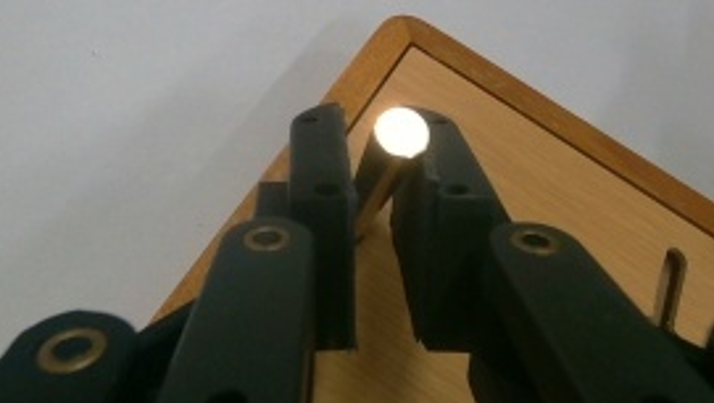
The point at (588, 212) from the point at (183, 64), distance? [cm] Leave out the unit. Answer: 9.9
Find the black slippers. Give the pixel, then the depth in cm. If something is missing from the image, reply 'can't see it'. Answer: can't see it
